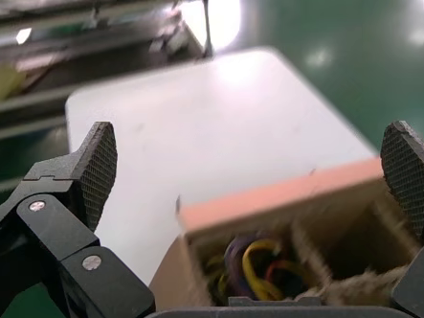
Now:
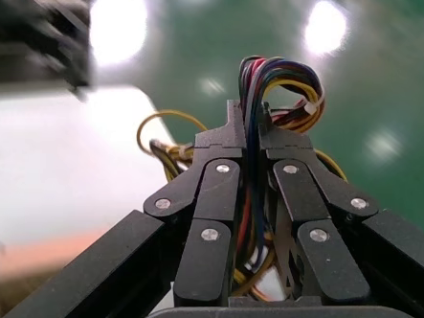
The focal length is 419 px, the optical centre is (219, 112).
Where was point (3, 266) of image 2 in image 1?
[190, 220]
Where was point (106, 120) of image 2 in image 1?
[238, 84]
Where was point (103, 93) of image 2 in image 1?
[228, 59]
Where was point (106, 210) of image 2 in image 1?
[260, 172]
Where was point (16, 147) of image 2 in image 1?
[156, 121]
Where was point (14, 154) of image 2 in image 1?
[156, 128]
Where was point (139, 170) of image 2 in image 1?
[285, 128]
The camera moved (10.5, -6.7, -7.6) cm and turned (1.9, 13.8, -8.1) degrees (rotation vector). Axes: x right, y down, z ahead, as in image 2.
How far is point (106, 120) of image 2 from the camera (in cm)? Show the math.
In image 1: (238, 84)
Lens distortion: small
Without the rotation = (238, 84) rotated by (-1.9, -13.8, 8.1) degrees = (139, 93)
Shift in x = 139 - 106 = 33 px
Pixels from centre = 139 - 219 = -80 px
Depth = (focal length × move right - pixels from centre × move ahead) / shift = (419 × 10.5 - (-80) × (-7.6)) / 33 = (4399.5 - 608) / 33 = 3791.5 / 33 = 114.9 cm
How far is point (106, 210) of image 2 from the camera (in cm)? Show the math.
In image 1: (260, 172)
Lens distortion: small
Without the rotation = (260, 172) rotated by (-1.9, -13.8, 8.1) degrees = (149, 185)
Shift in x = 149 - 106 = 43 px
Pixels from centre = 149 - 219 = -70 px
Depth = (focal length × move right - pixels from centre × move ahead) / shift = (419 × 10.5 - (-70) × (-7.6)) / 43 = (4399.5 - 532) / 43 = 3867.5 / 43 = 89.9 cm
